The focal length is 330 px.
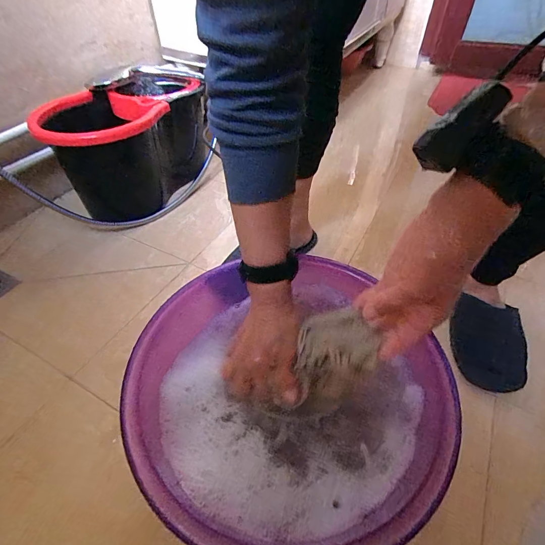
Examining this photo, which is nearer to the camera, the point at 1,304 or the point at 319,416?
the point at 319,416

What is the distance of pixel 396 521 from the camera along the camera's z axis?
29.7 centimetres

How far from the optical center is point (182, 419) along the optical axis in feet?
1.350

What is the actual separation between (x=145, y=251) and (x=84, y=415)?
350mm

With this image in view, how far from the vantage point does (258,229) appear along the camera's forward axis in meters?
0.370

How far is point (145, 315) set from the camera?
0.608m

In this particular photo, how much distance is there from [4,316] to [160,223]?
34.5cm

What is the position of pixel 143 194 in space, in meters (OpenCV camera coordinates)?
(-0.305, -0.185, 0.791)

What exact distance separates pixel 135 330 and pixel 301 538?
15.68 inches

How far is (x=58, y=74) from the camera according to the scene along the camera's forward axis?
2.358 feet

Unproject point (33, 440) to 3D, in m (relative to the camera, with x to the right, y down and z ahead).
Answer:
(-0.330, 0.232, 0.460)

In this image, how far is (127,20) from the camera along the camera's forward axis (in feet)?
2.674

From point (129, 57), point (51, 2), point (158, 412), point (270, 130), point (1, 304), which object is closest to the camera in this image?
point (270, 130)

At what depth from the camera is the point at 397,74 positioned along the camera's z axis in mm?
1408

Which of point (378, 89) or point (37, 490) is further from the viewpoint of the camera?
point (378, 89)

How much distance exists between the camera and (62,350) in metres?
0.560

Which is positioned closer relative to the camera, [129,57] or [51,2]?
[51,2]

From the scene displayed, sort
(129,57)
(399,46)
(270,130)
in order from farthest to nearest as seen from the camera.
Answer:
(399,46), (129,57), (270,130)

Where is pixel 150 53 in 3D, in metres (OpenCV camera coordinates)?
(-0.326, -0.586, 0.894)

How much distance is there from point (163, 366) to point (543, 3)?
1537 mm

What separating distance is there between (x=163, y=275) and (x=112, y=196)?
0.246 meters

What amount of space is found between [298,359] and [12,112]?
0.746 m

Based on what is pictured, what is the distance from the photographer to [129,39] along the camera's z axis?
2.735 ft
